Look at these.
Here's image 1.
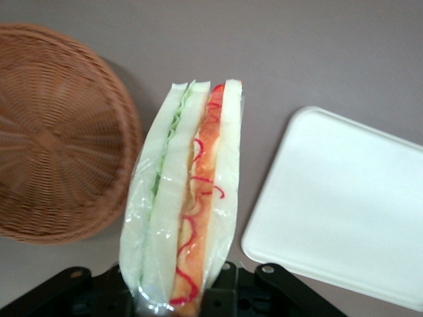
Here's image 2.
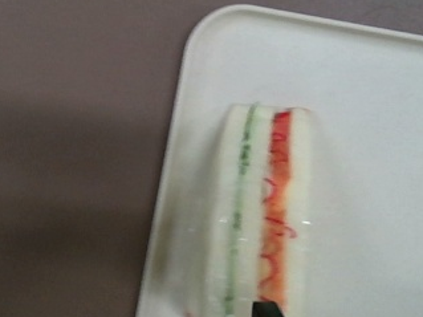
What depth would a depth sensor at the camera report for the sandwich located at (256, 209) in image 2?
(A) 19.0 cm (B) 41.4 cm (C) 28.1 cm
C
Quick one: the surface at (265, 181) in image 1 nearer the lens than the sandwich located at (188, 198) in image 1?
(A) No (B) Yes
A
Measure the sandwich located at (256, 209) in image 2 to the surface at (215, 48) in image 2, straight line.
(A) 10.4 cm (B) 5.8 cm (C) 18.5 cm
A
